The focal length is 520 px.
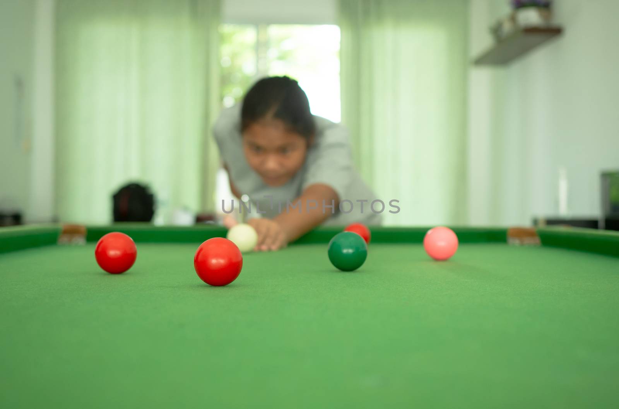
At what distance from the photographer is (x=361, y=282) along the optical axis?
1.23 m

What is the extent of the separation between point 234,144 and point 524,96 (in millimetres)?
3857

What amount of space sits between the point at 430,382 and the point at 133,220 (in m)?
4.26

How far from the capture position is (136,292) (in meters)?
1.08

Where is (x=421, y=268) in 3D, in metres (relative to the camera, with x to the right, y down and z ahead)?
(0.33, 0.19, 1.52)

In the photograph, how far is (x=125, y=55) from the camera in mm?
6008

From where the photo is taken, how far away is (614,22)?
391 centimetres

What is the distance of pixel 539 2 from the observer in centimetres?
456

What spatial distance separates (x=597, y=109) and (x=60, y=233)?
4013 millimetres

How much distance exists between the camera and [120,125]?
19.7 ft

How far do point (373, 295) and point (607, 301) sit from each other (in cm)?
44

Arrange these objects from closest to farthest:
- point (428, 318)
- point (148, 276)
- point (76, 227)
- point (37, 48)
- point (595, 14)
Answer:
point (428, 318) → point (148, 276) → point (76, 227) → point (595, 14) → point (37, 48)

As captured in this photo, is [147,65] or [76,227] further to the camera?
[147,65]

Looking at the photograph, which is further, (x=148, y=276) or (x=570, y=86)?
(x=570, y=86)

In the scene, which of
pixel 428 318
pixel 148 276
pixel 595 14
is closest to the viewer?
pixel 428 318

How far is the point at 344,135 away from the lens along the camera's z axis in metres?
2.75

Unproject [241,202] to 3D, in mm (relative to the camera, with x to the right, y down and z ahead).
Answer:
(-434, -14, 3318)

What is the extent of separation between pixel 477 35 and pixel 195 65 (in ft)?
11.0

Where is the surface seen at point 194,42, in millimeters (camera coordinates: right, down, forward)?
(-1346, -1898, 6031)

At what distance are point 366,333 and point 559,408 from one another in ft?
0.95

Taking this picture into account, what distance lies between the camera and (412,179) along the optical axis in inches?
242

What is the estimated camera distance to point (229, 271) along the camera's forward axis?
1163 millimetres

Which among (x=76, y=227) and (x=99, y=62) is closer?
(x=76, y=227)
